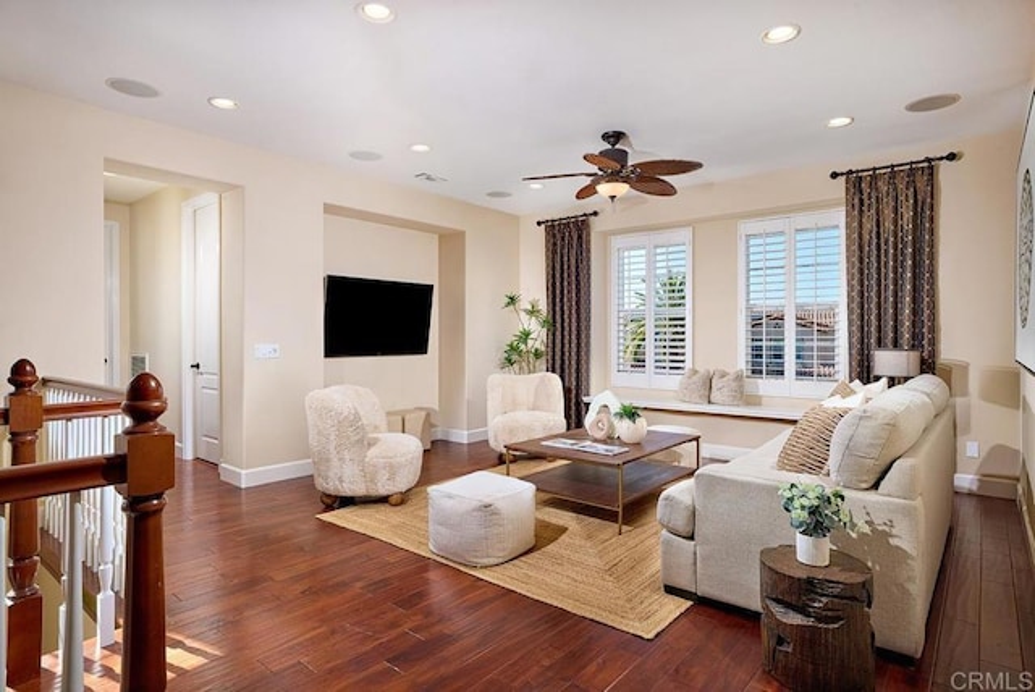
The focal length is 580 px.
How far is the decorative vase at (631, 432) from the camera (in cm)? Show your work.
Opposite edges: (615, 430), (647, 430)
True size: about 24.7 cm
Size in pixels = 647 - 615 = 32 px
Distance = focal length * true size / size in pixels = 580 * 24.7 / 32 = 447.7 cm
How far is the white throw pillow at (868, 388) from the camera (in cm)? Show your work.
Opposite edges: (849, 385), (888, 382)
True size: about 25.7 cm
Size in pixels = sqrt((888 - 849)^2 + (385 - 382)^2) = 39 px
Distance = focal length * true size / size in pixels = 580 * 25.7 / 39 = 382.2 cm
